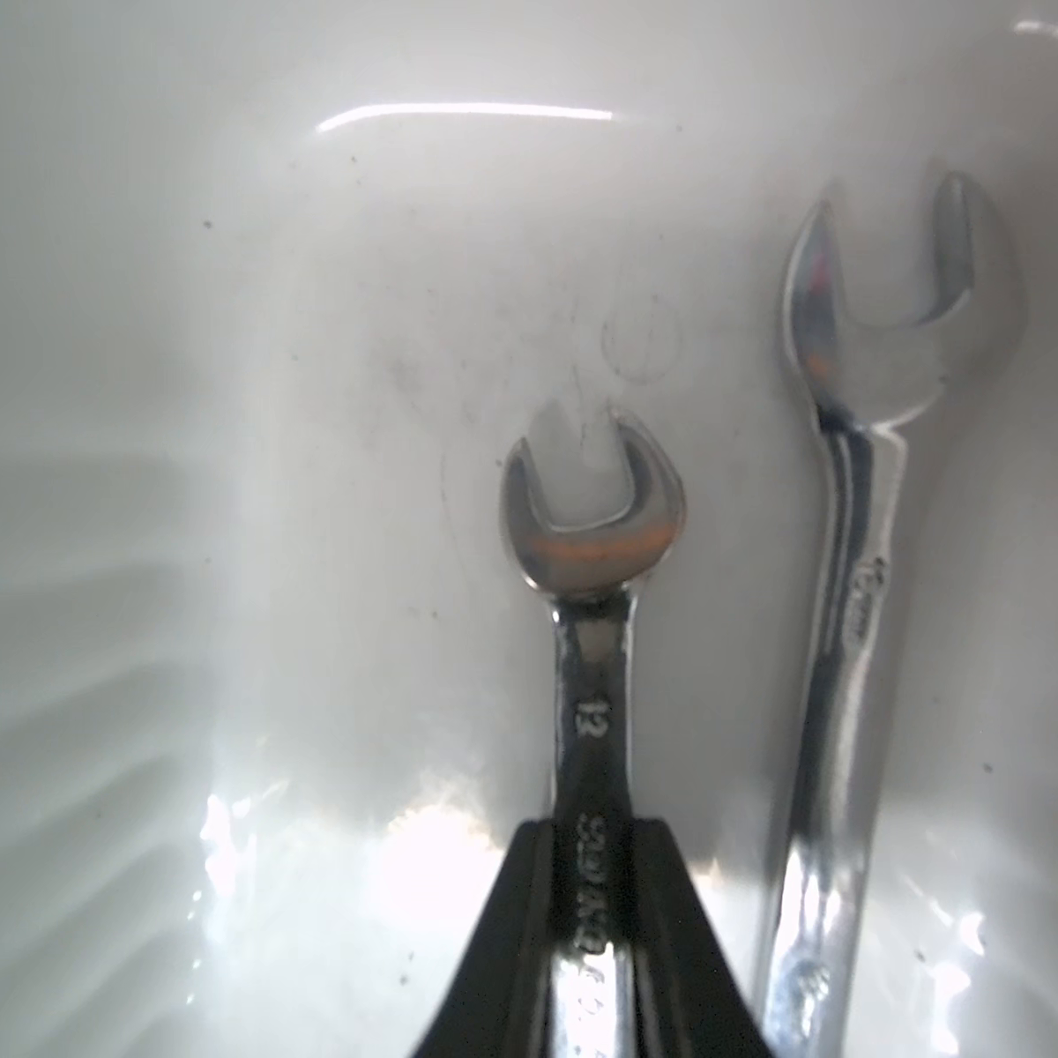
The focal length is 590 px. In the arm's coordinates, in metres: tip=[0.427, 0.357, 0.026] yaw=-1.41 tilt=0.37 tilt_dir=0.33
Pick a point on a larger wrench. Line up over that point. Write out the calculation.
Larger wrench: at (850, 594)
Spot straight below the gripper: (565, 835)
Error right in the image ≈ 0.043 m
Error up in the image ≈ 0.042 m
Image right, in the arm's axes = (cos(yaw), sin(yaw)) = (cos(-1.41), sin(-1.41)) = (0.160, -0.987)
Image up, in the arm's axes = (-sin(yaw), cos(yaw)) = (0.987, 0.160)
Move = error right × image right + error up × image up = 0.043 × (0.160, -0.987) + 0.042 × (0.987, 0.160) = (0.048, -0.036) m
Goal = tip + move = (0.427, 0.357) + (0.048, -0.036) = (0.475, 0.321) m
Distance to move = √(0.048² + (-0.036)²) = 0.060 m
Lined up already (within 0.02 m)? 0.060 ≥ 0.02, so no
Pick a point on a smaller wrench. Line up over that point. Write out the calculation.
Smaller wrench: at (591, 724)
Spot straight below the gripper: (565, 835)
Error right in the image ≈ 0.005 m
Error up in the image ≈ 0.026 m
Image right, in the arm's axes = (cos(yaw), sin(yaw)) = (cos(-1.41), sin(-1.41)) = (0.160, -0.987)
Image up, in the arm's axes = (-sin(yaw), cos(yaw)) = (0.987, 0.160)
Move = error right × image right + error up × image up = 0.005 × (0.160, -0.987) + 0.026 × (0.987, 0.160) = (0.026, -0.001) m
Goal = tip + move = (0.427, 0.357) + (0.026, -0.001) = (0.453, 0.356) m
Distance to move = √(0.026² + (-0.001)²) = 0.026 m
Lined up already (within 0.02 m)? 0.026 ≥ 0.02, so no
